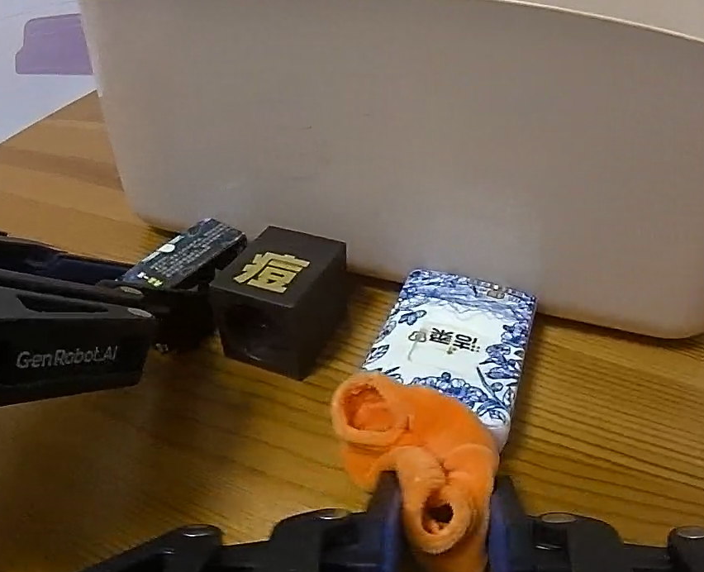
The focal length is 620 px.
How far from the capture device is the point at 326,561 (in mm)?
88

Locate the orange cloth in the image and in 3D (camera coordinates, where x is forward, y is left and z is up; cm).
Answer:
(420, 439), at (14.4, -1.6, -3.6)

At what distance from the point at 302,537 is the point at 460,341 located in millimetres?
109

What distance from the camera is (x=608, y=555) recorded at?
0.077 m

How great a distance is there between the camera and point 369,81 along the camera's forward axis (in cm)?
18.3

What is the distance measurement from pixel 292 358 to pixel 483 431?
0.262 feet

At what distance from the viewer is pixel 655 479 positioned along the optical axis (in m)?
0.167

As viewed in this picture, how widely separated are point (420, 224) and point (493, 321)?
0.042m

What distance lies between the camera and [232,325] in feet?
0.677

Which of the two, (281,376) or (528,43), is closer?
(528,43)

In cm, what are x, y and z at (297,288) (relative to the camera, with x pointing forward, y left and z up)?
(19.8, 1.8, -0.1)

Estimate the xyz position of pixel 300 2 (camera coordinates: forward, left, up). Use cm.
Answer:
(17.4, 1.8, 8.6)

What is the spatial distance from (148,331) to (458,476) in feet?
0.277

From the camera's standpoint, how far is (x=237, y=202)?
24.0 centimetres

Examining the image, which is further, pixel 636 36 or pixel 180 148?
pixel 180 148

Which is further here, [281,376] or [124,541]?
[281,376]

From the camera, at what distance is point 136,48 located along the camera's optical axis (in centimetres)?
21.1

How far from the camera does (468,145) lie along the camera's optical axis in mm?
184
